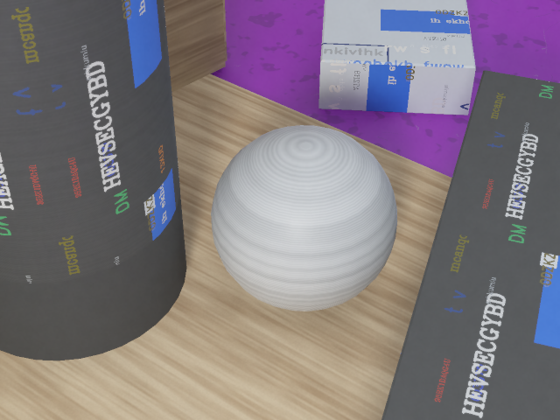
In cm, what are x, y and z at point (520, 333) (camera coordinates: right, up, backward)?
(7.0, -3.6, -28.7)

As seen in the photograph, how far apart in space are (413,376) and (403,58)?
0.673ft

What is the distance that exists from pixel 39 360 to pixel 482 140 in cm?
17.6

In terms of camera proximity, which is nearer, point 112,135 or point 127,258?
point 112,135

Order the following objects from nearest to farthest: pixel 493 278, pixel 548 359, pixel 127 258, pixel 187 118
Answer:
pixel 548 359 < pixel 493 278 < pixel 127 258 < pixel 187 118

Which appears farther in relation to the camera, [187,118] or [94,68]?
[187,118]

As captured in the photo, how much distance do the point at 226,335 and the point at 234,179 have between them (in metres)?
0.060

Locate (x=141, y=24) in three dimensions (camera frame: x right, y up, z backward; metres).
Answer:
(-0.040, 0.054, -0.284)

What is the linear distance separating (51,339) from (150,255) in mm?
45

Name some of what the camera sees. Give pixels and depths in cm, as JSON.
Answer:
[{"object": "box", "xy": [396, 56], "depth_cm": 44.5}]

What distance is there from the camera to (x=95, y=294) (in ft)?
1.085

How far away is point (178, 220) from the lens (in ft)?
1.164

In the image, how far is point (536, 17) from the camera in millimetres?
522

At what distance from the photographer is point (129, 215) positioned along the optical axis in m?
0.318

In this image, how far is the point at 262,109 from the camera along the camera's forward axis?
458 millimetres

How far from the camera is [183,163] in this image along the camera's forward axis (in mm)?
429

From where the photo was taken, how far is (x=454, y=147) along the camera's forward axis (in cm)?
44.1

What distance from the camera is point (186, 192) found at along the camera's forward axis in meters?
0.415
